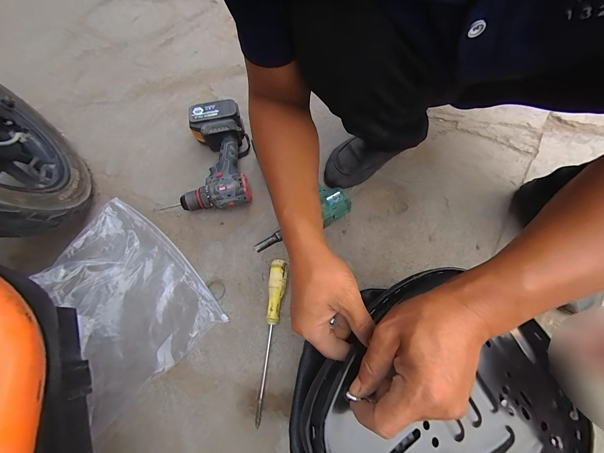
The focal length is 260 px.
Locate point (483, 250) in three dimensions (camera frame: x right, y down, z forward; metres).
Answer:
(0.353, 0.047, 0.502)

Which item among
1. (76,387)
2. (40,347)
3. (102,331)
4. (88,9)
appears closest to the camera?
(40,347)

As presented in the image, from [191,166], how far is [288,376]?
0.489 m

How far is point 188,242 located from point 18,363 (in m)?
0.328

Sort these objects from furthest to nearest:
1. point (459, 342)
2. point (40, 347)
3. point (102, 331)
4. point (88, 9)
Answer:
point (88, 9) → point (102, 331) → point (40, 347) → point (459, 342)

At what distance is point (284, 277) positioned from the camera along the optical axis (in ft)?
1.534

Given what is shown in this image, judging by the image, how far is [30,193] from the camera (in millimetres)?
422

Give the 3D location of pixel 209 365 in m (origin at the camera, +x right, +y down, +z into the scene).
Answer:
(-0.156, 0.237, 0.438)

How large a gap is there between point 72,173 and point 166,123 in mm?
231

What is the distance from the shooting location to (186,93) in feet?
2.247

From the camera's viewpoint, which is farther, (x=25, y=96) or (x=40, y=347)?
(x=25, y=96)

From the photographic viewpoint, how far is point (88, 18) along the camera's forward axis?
77.6 centimetres

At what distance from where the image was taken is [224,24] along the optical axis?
31.59 inches

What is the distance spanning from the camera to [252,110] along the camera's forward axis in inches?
14.12

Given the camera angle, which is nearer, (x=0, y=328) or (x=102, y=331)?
(x=0, y=328)

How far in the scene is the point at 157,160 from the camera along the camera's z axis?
2.001 feet

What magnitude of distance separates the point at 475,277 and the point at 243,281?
383 millimetres

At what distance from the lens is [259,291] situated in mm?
483

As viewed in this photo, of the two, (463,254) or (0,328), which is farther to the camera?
(463,254)

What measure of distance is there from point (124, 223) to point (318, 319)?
0.467 meters

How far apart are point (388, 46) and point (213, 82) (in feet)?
2.067

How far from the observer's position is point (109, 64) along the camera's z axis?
0.697 meters

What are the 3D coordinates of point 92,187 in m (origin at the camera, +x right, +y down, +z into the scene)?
(-0.451, -0.085, 0.556)
